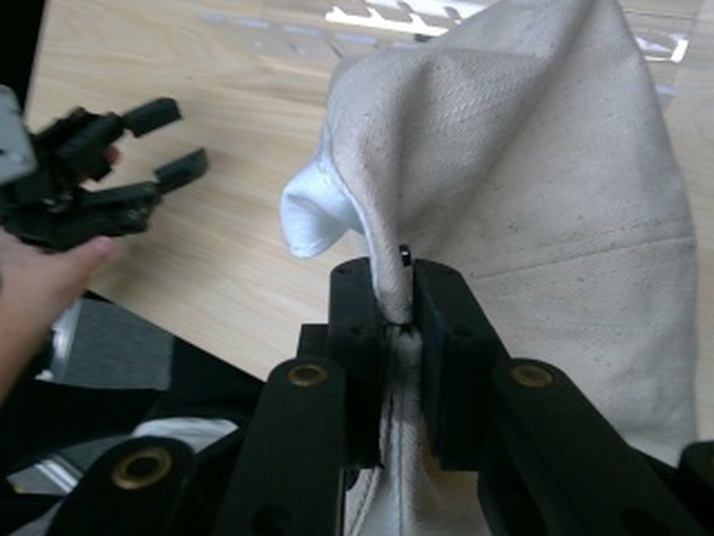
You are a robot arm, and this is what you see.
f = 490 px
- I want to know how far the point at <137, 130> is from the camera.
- about 35.1cm
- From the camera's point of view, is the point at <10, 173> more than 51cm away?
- no
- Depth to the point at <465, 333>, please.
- about 7.8cm
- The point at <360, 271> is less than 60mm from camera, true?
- no
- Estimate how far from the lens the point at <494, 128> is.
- about 12.7cm
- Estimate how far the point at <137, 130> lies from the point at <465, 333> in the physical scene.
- about 34.5cm
